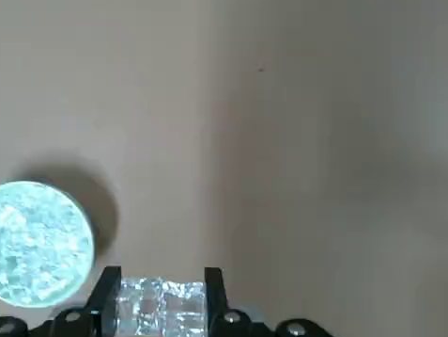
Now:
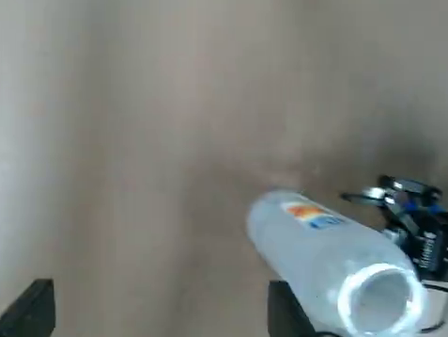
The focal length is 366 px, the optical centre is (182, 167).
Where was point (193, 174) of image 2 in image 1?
[430, 165]
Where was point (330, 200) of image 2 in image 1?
out of view
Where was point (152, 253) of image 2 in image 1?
[385, 259]
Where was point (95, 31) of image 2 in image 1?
[310, 11]
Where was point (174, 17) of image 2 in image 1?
out of view
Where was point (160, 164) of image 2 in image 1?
[391, 157]
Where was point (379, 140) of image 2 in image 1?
out of view
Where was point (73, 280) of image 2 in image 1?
[298, 297]
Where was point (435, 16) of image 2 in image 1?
out of view
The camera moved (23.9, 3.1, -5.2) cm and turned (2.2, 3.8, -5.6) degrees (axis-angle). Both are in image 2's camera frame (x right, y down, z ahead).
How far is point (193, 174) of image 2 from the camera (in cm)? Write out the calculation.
Same point in image 1: (430, 165)
Lens distortion: small
Corrected for the turn = (430, 165) rotated by (-2.2, -3.8, 5.6) degrees = (395, 201)
Parallax in x = 395 - 193 = 202 px
Pixels from centre = 395 - 182 = 213 px
Depth = (focal length * move right - pixels from centre * move ahead) / parallax = (366 * 23.9 - 213 * (-5.2)) / 202 = (8747.4 - (-1107.6)) / 202 = 9855 / 202 = 48.8 cm
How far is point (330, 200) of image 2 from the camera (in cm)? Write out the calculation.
Same point in image 1: out of view, so can't triangulate
Depth ≈ 49.5 cm
